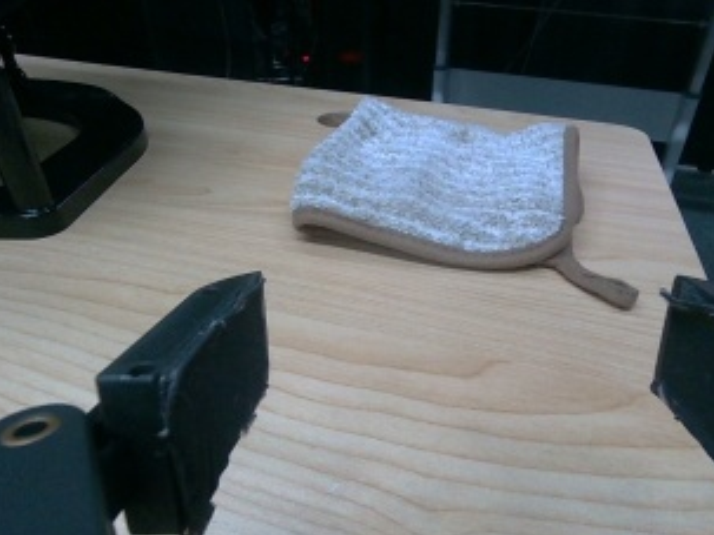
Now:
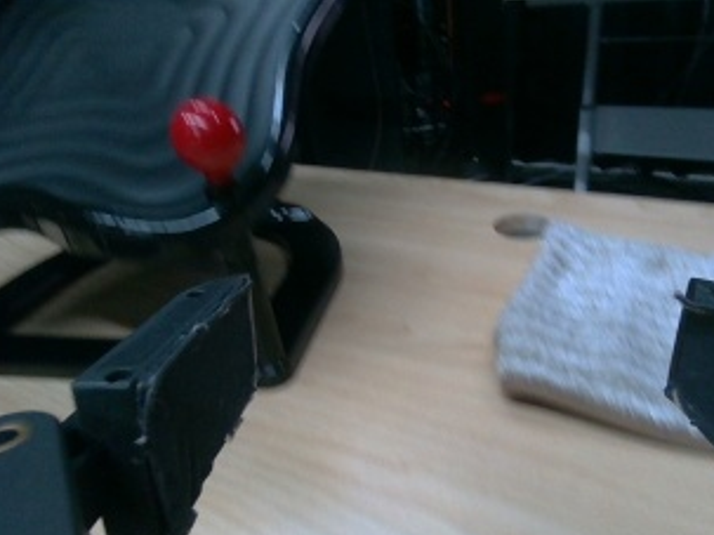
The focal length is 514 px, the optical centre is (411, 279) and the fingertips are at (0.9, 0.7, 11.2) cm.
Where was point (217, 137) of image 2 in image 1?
out of view
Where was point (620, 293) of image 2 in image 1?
[421, 151]
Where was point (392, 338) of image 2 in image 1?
[188, 197]
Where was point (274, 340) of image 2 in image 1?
[41, 190]
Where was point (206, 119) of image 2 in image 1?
out of view
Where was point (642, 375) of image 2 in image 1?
[426, 205]
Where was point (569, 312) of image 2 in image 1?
[368, 162]
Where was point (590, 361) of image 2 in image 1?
[379, 195]
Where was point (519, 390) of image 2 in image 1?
[306, 217]
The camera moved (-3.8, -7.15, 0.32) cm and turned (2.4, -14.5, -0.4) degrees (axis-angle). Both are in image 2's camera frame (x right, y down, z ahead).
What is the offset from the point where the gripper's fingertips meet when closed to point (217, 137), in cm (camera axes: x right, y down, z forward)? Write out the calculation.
Match in image 1: out of view, so can't triangulate
Estimated depth ≈ 21.7 cm
Right of the camera = (x - centre x) * depth / focal length = (217 - 411) * 21.7 / 514 = -8.2 cm
Down from the camera = (y - centre y) * depth / focal length = (137 - 279) * 21.7 / 514 = -6.0 cm
Offset = (right, down, depth) - fingertips = (-8.2, -6.0, 21.7) - (0.9, 0.7, 11.2) = (-9.1, -6.7, 10.5) cm
Between the fingers? no
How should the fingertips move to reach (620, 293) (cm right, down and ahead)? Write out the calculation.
Match in image 1: (421, 151)
Lens distortion: small
With the camera's turn undone = (421, 151) rotated by (-2.4, 14.5, 0.4) degrees = (555, 170)
Shift in y = 170 - 293 = -123 px
Pixels from centre = 170 - 279 = -109 px
Depth = (focal length * move down - pixels from centre * move ahead) / shift = (514 * (-7.15) - (-109) * 0.32) / (-123) = (-3675.1 - (-34.88)) / (-123) = -3640.22 / (-123) = 29.6 cm
Right of the camera = (x - centre x) * depth / focal length = (620 - 411) * 29.6 / 514 = 12.0 cm
Down from the camera = (y - centre y) * depth / focal length = (293 - 279) * 29.6 / 514 = 0.8 cm
Offset = (right, down, depth) - fingertips = (12.0, 0.8, 29.6) - (0.9, 0.7, 11.2) = (11.1, 0.1, 18.4) cm
Between the fingers? no
